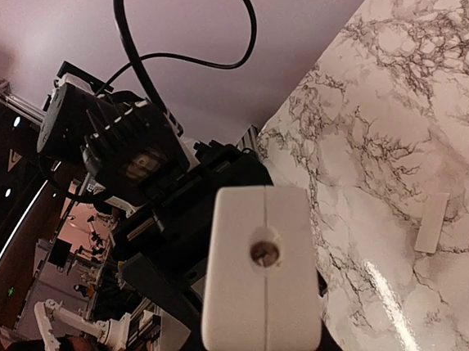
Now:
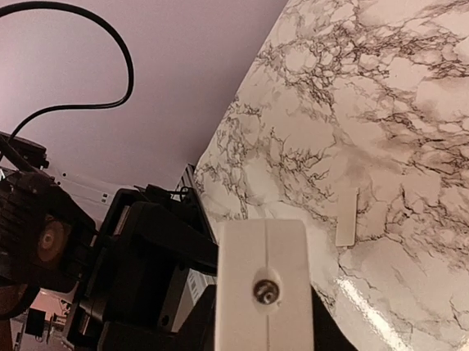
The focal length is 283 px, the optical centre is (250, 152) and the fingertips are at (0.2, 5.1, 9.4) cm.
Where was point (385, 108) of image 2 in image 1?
out of view
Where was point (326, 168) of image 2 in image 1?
[416, 164]
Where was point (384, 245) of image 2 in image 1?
[465, 261]
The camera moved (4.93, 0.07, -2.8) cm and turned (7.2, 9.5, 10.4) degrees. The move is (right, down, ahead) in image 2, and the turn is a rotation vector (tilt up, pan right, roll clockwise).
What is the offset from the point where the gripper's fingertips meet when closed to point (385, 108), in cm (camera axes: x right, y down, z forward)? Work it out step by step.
Same point in image 1: out of view, so can't triangulate
Estimated depth: about 28.5 cm
Right of the camera: about 14.9 cm
Down from the camera: about -4.9 cm
Offset = (right, down, depth) - fingertips = (14.9, -4.9, 28.5) - (0.2, 5.1, 9.4) = (14.7, -10.0, 19.1) cm
Between the fingers? no
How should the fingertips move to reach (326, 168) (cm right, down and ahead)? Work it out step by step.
Same point in image 1: (416, 164)
Lens distortion: too large to triangulate
Estimated depth: about 33.4 cm
Right of the camera: about 9.2 cm
Down from the camera: about 2.0 cm
Offset = (right, down, depth) - fingertips = (9.2, 2.0, 33.4) - (0.2, 5.1, 9.4) = (9.0, -3.1, 24.0) cm
Between the fingers? no
